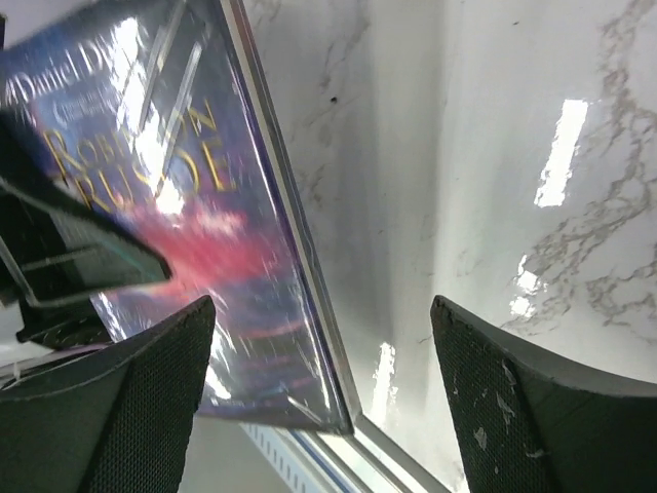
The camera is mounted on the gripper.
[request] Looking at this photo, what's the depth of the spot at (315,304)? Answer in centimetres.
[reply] 17.5 cm.
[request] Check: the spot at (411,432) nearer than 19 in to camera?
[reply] Yes.
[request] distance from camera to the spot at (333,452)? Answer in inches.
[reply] 11.6 in.
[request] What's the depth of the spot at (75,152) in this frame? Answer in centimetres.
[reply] 18.8 cm.
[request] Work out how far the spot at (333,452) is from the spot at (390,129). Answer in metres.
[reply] 0.233 m.
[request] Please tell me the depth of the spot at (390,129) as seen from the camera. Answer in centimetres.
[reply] 20.0 cm.
